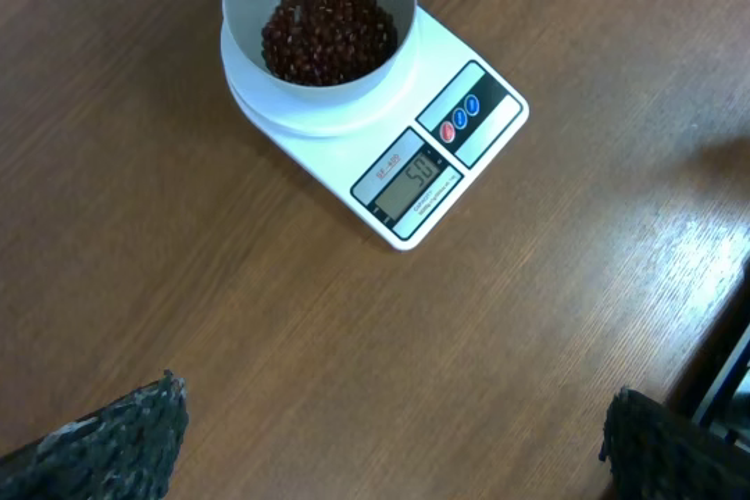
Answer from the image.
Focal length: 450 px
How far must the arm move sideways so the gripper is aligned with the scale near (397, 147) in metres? left: 0.004
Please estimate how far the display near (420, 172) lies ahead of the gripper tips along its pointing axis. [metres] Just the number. 0.253
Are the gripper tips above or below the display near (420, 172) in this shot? below
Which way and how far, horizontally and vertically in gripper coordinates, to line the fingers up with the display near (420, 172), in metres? right: 0.013; down: 0.022
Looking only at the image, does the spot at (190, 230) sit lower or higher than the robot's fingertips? higher
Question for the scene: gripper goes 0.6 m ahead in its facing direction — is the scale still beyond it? no
